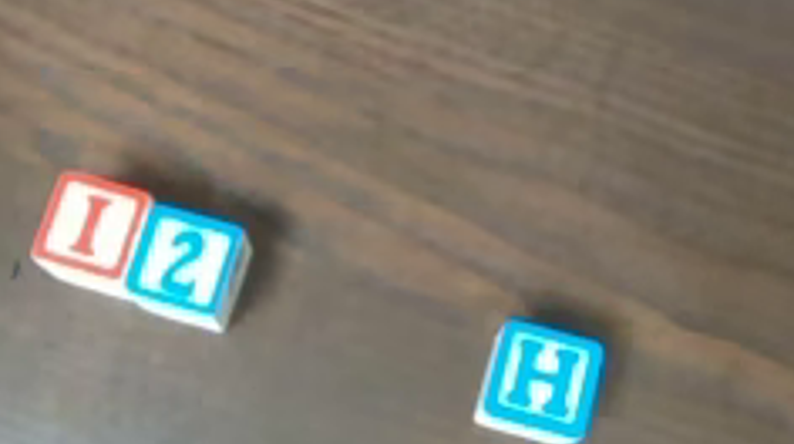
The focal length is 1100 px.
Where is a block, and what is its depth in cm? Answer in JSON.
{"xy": [539, 395], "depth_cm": 31.9}
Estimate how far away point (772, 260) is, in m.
0.358
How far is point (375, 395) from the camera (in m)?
0.351
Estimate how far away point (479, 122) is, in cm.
37.2
